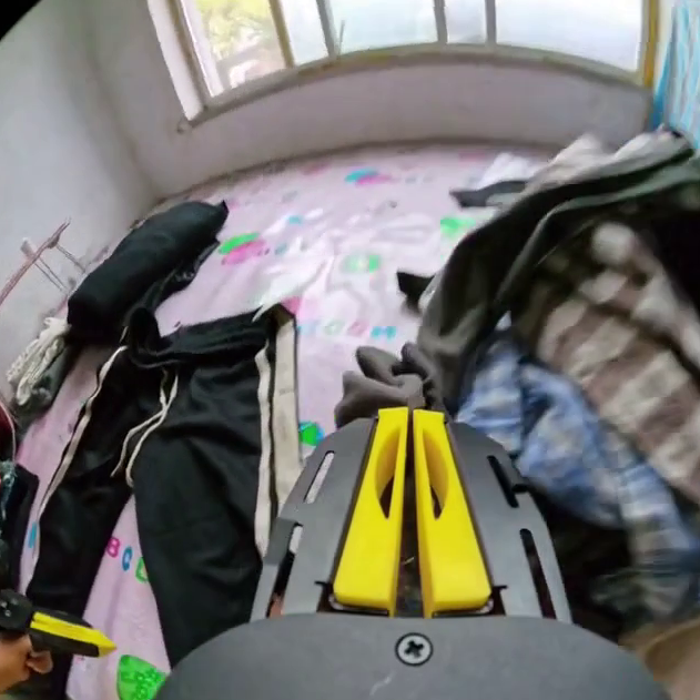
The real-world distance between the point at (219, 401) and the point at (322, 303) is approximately 0.309 m.
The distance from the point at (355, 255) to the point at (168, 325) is 0.569 m.
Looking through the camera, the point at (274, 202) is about 1.302 m away.
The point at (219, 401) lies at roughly 0.561 m from the camera.
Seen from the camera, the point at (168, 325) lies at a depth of 0.850 m.
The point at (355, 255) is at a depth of 0.827 m.
